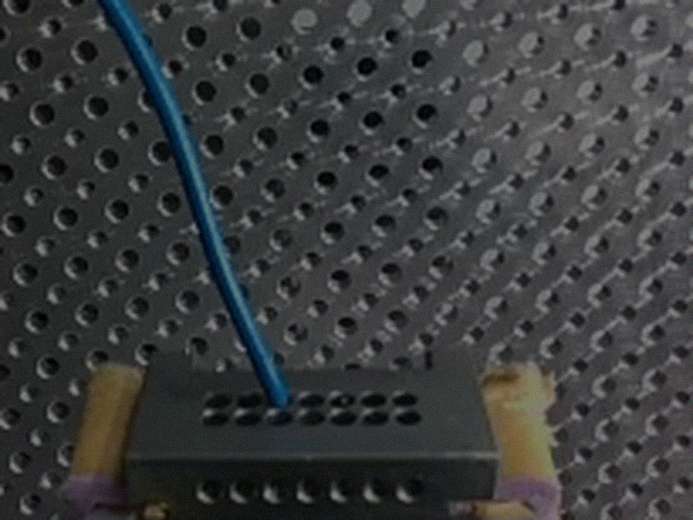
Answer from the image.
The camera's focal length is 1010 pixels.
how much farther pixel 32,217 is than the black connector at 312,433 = 0.27 metres
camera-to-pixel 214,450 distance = 0.11 metres
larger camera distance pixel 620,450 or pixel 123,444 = pixel 620,450
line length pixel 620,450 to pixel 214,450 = 0.35 metres
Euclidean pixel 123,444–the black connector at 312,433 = 0.02 metres
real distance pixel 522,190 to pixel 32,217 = 0.19 metres
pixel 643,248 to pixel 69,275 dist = 0.22 metres
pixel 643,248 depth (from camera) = 0.40 metres
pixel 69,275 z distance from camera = 0.39 metres
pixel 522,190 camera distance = 0.39 metres
